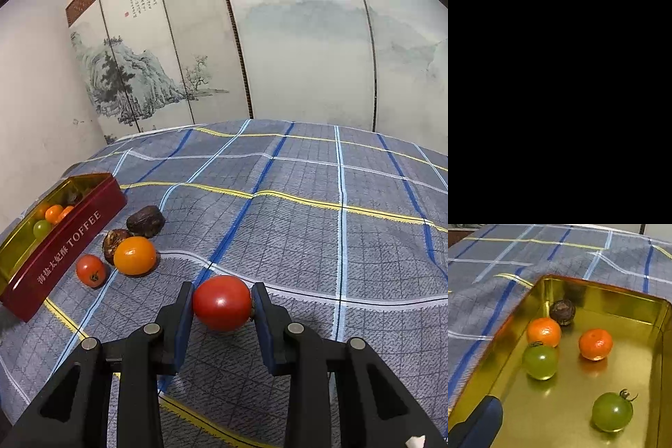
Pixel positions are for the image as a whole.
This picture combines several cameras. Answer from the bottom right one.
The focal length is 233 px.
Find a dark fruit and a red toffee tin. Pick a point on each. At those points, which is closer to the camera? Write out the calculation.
Dark fruit: at (563, 311), depth ≈ 28.8 cm
Red toffee tin: at (666, 363), depth ≈ 24.5 cm
Depths: 24.5 < 28.8
Closer to the camera: red toffee tin
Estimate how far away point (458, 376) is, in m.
0.213
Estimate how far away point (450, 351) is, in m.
0.240
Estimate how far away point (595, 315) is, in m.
0.322
